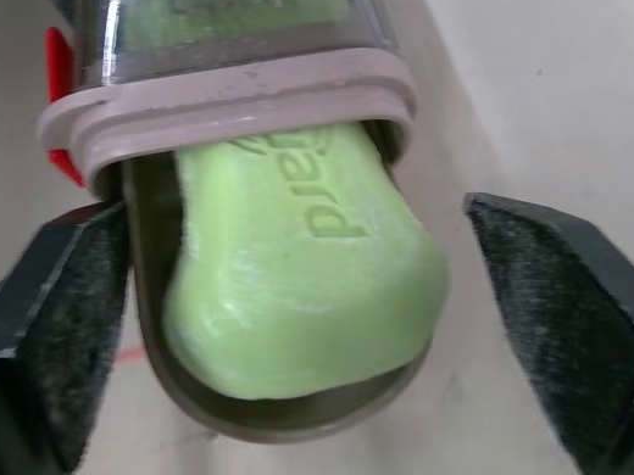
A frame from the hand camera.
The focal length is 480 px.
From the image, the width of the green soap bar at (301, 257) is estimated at 1.7 in.
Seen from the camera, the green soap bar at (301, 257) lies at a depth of 2.9 in.
